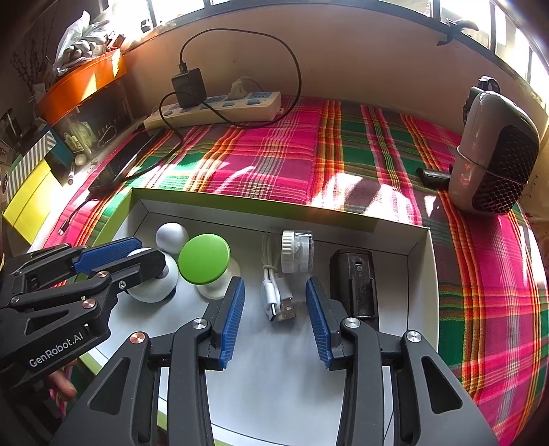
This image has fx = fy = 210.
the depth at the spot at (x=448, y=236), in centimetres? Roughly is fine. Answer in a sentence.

It's roughly 14 cm from the lens.

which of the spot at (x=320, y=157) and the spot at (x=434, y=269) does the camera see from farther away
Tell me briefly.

The spot at (x=320, y=157), I'd say.

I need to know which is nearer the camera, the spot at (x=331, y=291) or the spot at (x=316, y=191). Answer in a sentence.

The spot at (x=331, y=291) is closest.

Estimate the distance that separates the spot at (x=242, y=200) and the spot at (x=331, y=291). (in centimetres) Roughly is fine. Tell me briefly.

Straight line: 8 cm.

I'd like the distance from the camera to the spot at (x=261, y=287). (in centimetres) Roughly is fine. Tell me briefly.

14 cm from the camera.

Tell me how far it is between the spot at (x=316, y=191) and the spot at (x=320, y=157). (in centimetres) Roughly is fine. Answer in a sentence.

I'd say 6 cm.

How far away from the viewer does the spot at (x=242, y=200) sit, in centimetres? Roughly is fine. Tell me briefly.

Estimated at 14 cm.

